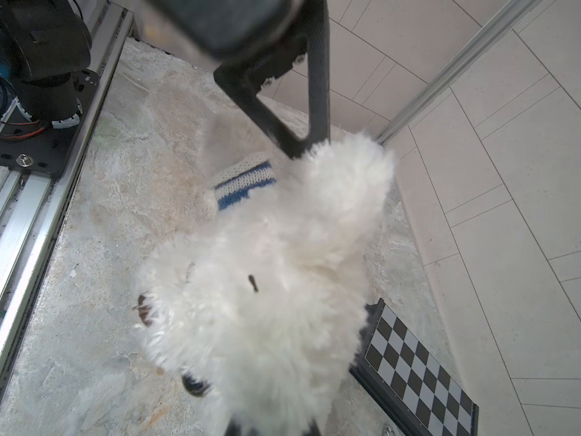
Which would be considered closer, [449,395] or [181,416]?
[181,416]

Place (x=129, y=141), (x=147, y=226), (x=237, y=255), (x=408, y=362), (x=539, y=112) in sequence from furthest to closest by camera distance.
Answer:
1. (x=539, y=112)
2. (x=408, y=362)
3. (x=129, y=141)
4. (x=147, y=226)
5. (x=237, y=255)

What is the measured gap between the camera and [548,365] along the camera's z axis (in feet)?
1.481

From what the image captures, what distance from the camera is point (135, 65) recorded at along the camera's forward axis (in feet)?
1.488

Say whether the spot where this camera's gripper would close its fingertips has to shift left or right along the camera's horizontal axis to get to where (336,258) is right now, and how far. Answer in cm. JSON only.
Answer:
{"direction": "right", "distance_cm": 2.7}

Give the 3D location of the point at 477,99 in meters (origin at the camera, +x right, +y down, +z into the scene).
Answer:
(0.433, -0.258, 0.645)

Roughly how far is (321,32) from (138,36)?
62.6cm

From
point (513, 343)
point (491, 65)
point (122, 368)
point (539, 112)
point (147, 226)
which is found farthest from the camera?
point (491, 65)

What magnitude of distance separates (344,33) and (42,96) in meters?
0.595

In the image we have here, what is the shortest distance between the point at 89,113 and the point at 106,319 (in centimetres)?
29.9

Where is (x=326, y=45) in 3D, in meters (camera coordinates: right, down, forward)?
(0.014, -0.069, 0.113)

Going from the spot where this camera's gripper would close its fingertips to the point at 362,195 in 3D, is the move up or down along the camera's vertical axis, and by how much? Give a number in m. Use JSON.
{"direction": "up", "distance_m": 0.064}

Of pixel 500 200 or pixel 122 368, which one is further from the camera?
pixel 500 200

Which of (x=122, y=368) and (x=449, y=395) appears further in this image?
(x=449, y=395)

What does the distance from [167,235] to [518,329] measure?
25.38 inches

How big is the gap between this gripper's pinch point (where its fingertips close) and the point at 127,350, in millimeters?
259

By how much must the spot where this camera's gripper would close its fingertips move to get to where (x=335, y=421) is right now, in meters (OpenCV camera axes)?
(0.076, 0.220, 0.256)

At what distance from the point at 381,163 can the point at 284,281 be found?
0.055m

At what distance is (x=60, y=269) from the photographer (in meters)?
0.258

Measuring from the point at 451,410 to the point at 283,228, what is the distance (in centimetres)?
51.8

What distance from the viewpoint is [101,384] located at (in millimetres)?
232

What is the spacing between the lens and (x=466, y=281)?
1.895 feet

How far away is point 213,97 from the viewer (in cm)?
52.3

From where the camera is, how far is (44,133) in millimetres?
304

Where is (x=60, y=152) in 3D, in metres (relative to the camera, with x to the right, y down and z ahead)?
(-0.311, -0.084, 0.305)

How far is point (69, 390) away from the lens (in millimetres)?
217

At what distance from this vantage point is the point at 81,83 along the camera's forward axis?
0.366 meters
